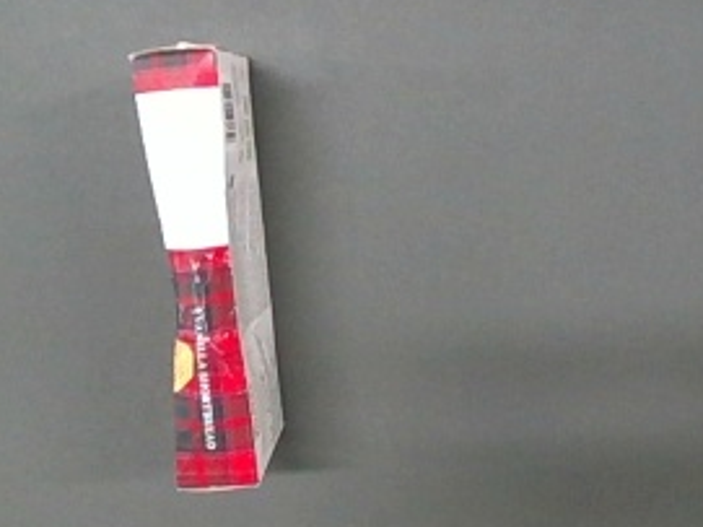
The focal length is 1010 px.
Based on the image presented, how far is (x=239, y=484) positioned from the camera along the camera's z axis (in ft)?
1.679

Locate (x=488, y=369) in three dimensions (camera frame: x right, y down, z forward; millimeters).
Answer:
(76, 58, 548)

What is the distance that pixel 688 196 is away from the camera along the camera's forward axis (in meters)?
0.526

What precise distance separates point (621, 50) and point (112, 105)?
0.876 ft

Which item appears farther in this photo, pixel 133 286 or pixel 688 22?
pixel 133 286

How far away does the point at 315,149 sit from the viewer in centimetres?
53.4

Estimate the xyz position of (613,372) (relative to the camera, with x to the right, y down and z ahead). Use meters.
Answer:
(0.144, 0.060, 0.544)

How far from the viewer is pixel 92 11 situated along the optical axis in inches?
20.74

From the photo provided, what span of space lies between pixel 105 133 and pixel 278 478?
21.2 cm

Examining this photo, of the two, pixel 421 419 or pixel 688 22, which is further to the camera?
pixel 421 419

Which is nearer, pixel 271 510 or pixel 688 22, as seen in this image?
pixel 688 22

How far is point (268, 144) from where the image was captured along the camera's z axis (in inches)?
21.11

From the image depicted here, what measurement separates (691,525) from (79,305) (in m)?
0.363

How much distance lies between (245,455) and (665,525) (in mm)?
245

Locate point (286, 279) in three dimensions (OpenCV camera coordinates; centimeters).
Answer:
(-3.4, 0.8, 54.7)

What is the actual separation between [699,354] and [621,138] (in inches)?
4.96

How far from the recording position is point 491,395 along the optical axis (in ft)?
1.806

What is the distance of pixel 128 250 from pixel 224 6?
13.9 centimetres

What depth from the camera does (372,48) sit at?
52.3 cm

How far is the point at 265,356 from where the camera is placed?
0.524 m

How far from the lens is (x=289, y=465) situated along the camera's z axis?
0.569 meters
